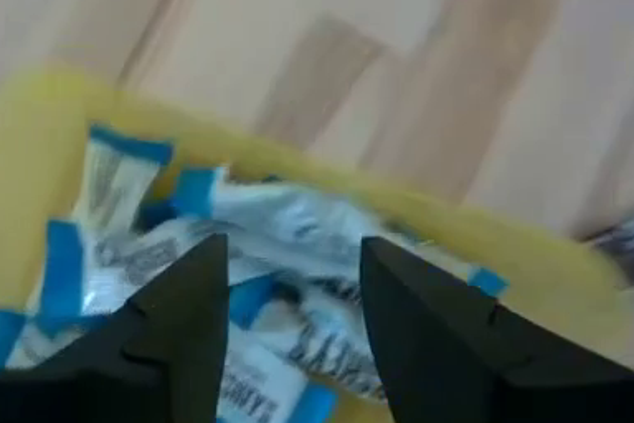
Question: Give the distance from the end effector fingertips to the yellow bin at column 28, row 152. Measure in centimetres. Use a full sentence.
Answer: The Euclidean distance from the gripper fingertips to the yellow bin is 14.6 cm.

